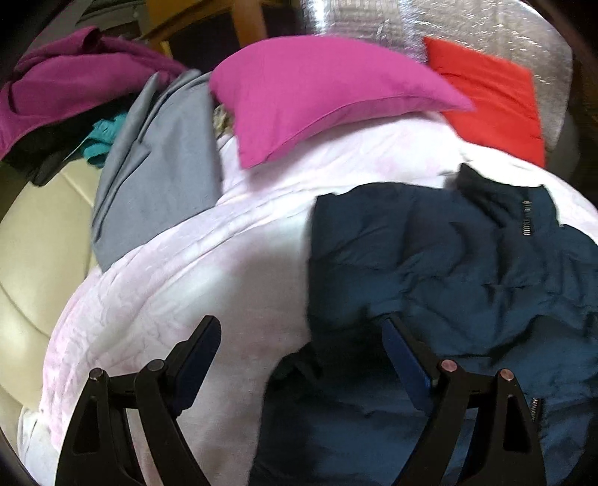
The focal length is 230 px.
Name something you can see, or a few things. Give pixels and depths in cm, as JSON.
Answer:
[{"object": "pale bedspread", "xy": [232, 284], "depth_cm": 21.5}, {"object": "navy jacket", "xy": [449, 269], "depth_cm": 13.6}]

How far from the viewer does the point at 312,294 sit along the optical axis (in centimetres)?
16.4

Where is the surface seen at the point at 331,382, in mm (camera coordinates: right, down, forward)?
(21, 78, 126)

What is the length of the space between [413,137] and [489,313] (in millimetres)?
287

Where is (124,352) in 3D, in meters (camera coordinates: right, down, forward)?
(-0.194, 0.107, 0.185)

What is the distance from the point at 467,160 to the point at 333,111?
276 mm

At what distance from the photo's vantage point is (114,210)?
0.920 feet

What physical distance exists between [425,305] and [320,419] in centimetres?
10.0

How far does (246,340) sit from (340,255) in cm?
10.4

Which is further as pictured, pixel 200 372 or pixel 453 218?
pixel 453 218

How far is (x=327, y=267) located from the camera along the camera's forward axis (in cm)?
16.9

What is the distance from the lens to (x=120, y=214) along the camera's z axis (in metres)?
0.281

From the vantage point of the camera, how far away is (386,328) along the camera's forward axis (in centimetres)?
10.4

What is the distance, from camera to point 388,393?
0.386 feet

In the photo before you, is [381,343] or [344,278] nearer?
[381,343]

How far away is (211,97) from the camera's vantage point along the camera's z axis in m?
0.325

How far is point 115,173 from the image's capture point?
28.3 centimetres

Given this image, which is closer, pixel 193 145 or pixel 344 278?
pixel 344 278
